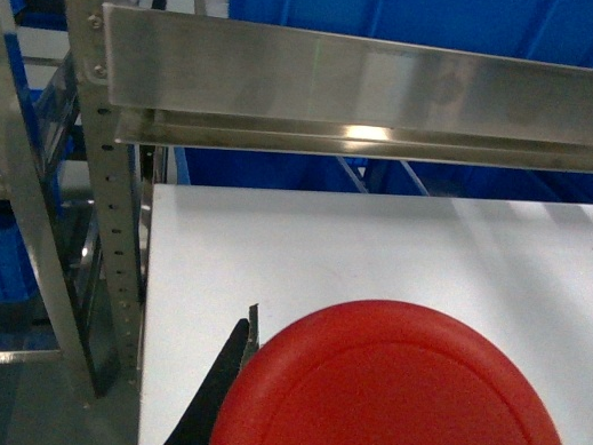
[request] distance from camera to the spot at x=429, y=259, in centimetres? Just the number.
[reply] 45
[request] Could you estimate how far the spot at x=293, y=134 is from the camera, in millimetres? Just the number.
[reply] 390
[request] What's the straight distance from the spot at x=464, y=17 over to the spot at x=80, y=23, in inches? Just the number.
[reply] 13
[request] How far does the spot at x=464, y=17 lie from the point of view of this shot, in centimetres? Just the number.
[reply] 35
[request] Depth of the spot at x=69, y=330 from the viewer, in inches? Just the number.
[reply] 28
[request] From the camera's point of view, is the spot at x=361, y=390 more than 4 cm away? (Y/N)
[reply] Y
